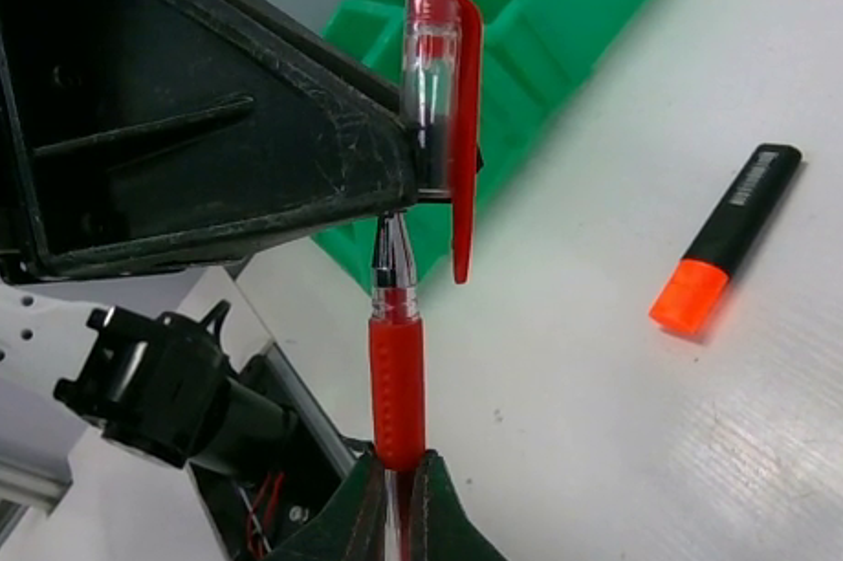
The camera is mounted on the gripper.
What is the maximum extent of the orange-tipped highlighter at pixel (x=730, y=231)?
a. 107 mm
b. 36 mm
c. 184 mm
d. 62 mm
a
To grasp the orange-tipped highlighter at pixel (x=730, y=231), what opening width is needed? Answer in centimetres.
2.4 cm
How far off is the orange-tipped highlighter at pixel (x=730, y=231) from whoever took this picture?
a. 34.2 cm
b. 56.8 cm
a
